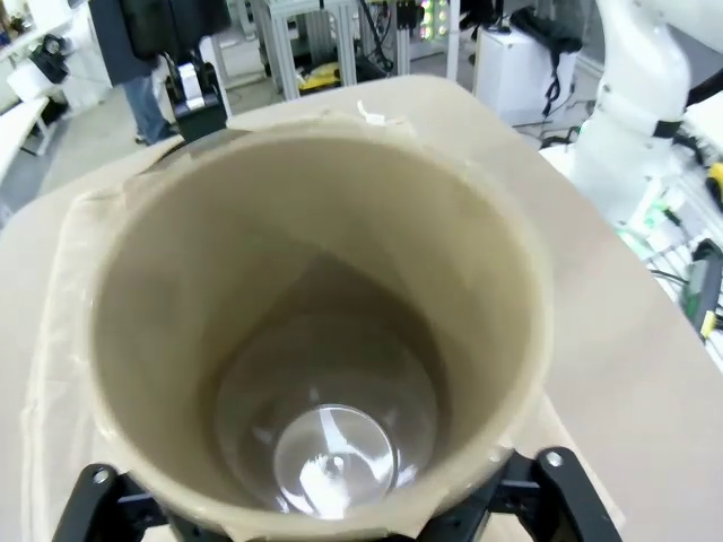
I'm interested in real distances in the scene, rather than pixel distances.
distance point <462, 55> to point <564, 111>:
0.899m
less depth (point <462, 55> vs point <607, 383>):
Point <607, 383>
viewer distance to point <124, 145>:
2.210m
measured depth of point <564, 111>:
1.987m
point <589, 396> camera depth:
0.218m
